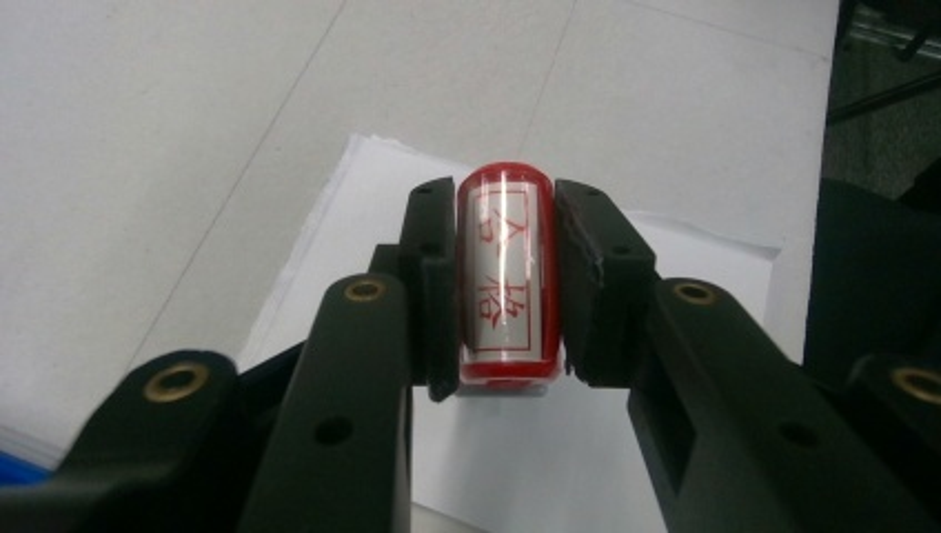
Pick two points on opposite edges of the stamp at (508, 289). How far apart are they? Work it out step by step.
True size ≈ 5.0 cm
Endpoints: (508, 163), (508, 389)
Size in pixels = 389 − 163 = 226 px
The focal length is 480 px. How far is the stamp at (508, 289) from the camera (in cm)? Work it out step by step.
Depth = focal length × true size ÷ size in pixels = 480 × 5.0 ÷ 226 = 10.6 cm
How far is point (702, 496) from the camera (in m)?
0.061
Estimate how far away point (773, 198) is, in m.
0.173
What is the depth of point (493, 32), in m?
0.198
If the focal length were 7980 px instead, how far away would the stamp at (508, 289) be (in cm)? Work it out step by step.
Depth = focal length × true size ÷ size in pixels = 7980 × 5.0 ÷ 226 = 176.5 cm
